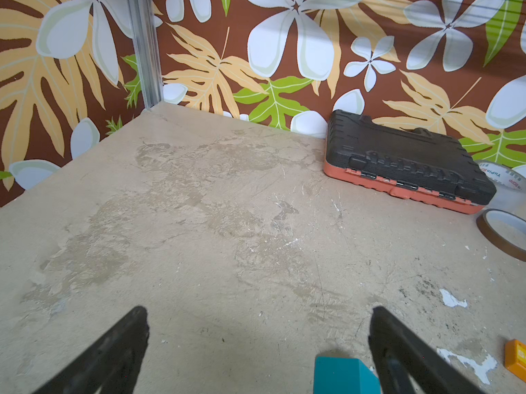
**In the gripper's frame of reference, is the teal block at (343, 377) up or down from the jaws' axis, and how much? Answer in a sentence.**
In the tool frame, the vertical correction needed to align with the teal block at (343, 377) is 0.12 m down.

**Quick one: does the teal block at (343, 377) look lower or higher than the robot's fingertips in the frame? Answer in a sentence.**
The teal block at (343, 377) is lower in the frame.

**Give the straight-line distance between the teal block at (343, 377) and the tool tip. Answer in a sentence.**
Right now, the teal block at (343, 377) is 0.15 m from the gripper tips.

